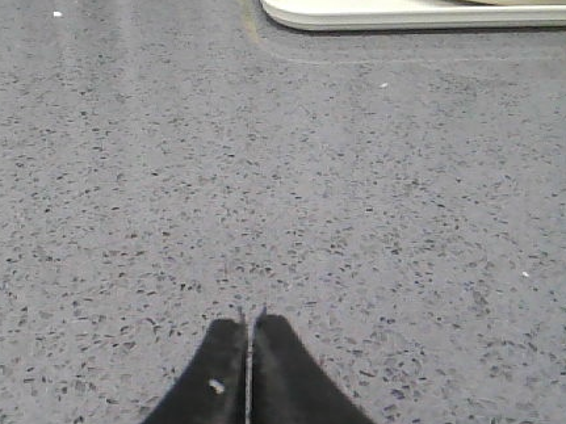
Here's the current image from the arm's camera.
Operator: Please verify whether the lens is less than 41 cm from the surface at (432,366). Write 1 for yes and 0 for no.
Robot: 1
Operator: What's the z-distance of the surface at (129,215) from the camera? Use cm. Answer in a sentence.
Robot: In camera coordinates, the surface at (129,215) has a depth of 22.8 cm.
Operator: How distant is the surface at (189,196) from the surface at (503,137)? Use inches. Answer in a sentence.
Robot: The segment joining the surface at (503,137) and the surface at (189,196) has a length of 5.7 in.
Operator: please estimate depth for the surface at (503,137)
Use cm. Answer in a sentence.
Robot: The camera is separated from the surface at (503,137) by 29.1 cm.
